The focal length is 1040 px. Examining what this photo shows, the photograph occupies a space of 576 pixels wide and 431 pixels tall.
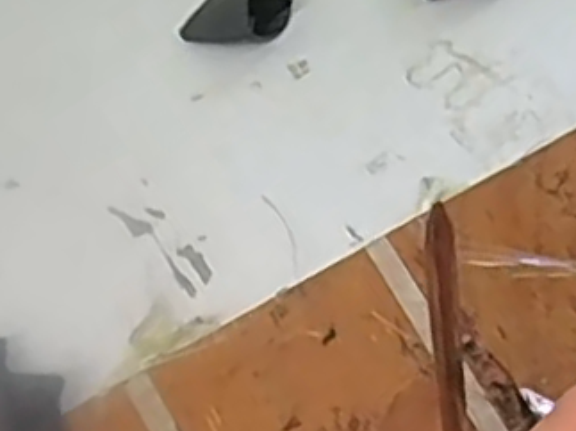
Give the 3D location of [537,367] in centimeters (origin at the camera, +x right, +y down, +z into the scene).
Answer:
(9.0, 5.5, 36.7)

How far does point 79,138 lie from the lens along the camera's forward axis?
1.455 feet

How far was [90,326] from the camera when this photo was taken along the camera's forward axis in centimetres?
40.7

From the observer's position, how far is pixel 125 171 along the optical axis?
43.4cm

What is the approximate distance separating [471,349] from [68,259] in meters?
0.164

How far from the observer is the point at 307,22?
448mm

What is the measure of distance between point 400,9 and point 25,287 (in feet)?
0.630

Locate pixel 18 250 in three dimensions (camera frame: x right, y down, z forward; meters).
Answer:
(-0.105, 0.014, 0.426)

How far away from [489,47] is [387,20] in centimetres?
4.5

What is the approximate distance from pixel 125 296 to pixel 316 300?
77mm

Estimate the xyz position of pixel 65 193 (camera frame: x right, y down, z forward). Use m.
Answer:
(-0.089, -0.009, 0.434)

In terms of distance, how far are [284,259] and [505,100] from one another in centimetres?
11.4

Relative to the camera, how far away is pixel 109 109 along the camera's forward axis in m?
0.446

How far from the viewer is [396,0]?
44.7cm

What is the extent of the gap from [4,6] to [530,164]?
0.242m

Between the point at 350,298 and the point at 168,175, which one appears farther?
the point at 168,175

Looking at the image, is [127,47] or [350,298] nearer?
[350,298]

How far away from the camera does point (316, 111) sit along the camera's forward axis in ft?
1.418

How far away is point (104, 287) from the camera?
414 millimetres

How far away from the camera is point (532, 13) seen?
1.426 ft

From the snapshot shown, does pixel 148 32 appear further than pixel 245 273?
Yes
